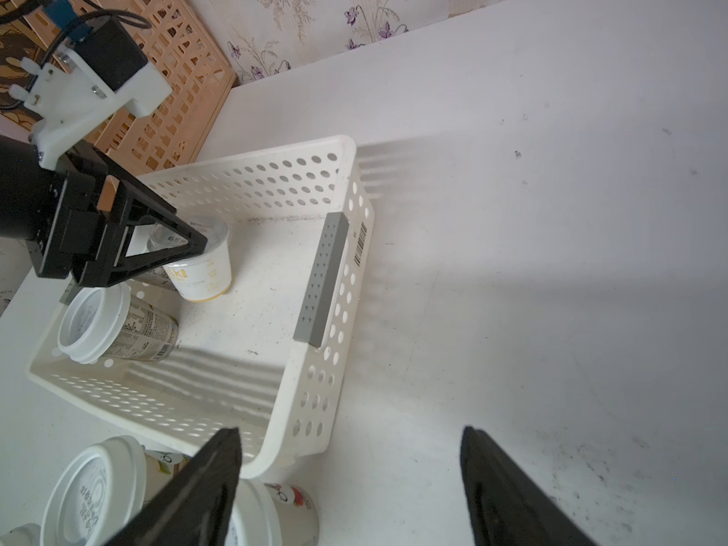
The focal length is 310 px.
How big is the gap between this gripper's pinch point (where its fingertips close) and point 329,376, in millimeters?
117

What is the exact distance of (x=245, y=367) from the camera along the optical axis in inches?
10.72

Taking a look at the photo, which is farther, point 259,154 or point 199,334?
point 199,334

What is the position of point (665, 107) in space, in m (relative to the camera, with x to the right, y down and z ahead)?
(0.221, -0.114, 0.240)

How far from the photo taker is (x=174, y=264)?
25.8 centimetres

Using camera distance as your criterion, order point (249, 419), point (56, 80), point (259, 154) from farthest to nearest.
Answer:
1. point (259, 154)
2. point (249, 419)
3. point (56, 80)

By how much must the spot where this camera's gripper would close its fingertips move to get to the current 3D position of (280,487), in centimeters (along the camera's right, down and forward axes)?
(-4.8, 7.6, 9.6)

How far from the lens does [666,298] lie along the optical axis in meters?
0.191

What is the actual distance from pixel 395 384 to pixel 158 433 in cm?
15.3

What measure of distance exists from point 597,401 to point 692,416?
3.8cm

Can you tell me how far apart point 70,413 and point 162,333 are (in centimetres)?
17.0

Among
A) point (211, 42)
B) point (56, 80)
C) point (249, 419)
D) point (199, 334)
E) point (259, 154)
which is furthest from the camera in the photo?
point (211, 42)

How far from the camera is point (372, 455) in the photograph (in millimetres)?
209

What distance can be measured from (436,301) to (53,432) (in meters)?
0.454

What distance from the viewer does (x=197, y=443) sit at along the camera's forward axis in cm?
16.6

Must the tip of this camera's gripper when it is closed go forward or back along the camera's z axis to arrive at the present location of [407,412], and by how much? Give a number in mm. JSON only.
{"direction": "forward", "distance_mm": 117}

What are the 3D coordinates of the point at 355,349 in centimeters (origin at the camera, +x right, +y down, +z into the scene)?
(-0.8, 5.7, 24.5)

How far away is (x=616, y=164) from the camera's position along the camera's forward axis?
0.235m

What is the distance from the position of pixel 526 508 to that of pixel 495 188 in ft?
0.776

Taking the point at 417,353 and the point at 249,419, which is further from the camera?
the point at 249,419

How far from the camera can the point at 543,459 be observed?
179 mm

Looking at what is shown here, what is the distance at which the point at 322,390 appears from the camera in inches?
7.80

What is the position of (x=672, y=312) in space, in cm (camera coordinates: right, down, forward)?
(17.6, 2.1, 18.8)

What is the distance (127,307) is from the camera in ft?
0.871

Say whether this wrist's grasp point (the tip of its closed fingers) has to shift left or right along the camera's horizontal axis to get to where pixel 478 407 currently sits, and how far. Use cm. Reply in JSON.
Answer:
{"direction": "right", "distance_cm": 7.8}

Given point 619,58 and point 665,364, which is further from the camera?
point 619,58

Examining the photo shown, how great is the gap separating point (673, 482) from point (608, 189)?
16.7 cm
